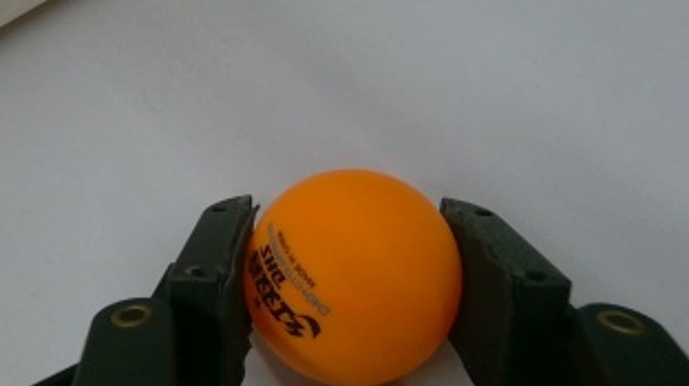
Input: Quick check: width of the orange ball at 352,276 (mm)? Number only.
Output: 32
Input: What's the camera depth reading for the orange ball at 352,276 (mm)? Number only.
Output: 63
